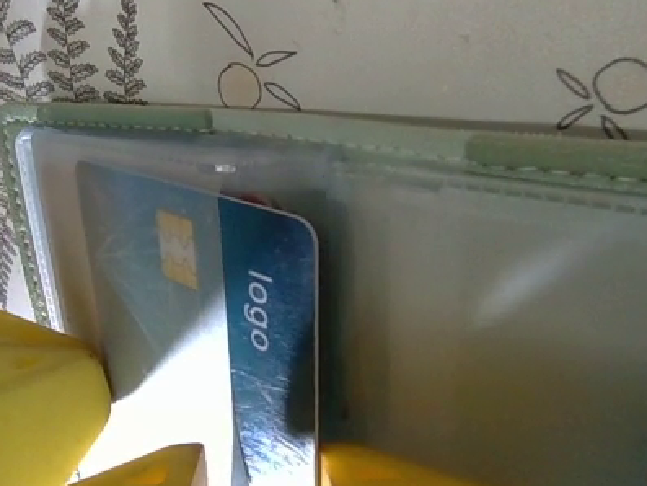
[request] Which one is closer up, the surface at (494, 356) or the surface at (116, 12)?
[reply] the surface at (494, 356)
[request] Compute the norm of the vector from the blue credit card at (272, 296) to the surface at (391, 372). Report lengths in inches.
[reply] Roughly 0.8 inches.
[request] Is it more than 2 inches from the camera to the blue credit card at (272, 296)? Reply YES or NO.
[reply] YES
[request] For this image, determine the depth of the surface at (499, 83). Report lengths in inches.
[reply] Close to 2.9 inches.
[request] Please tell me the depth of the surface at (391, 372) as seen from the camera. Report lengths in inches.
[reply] I'd estimate 3.7 inches.
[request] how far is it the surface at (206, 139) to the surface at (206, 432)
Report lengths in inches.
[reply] 2.0 inches or so.
